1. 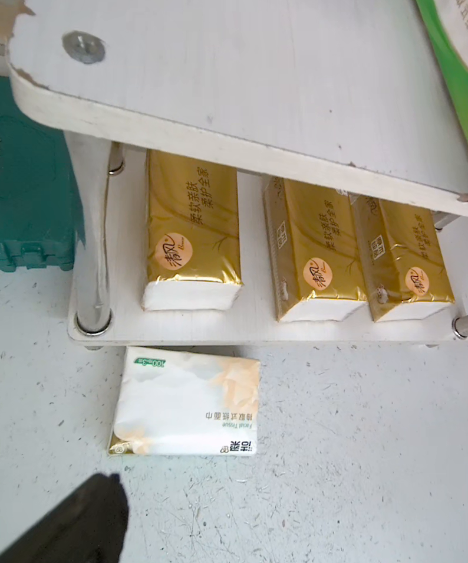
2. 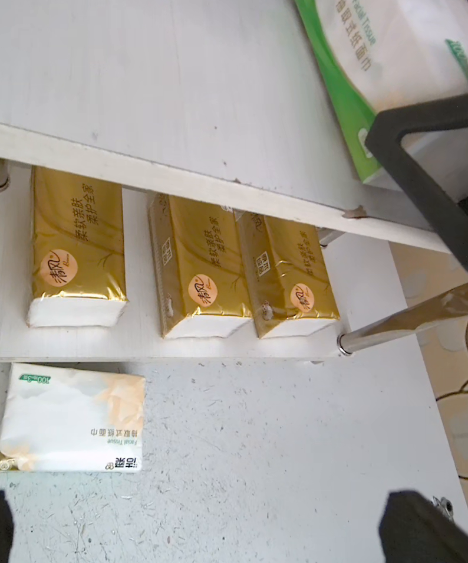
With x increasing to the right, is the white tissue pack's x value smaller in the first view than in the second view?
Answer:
no
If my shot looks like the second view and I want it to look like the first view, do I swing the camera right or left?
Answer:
left
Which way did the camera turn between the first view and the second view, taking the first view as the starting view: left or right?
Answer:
right
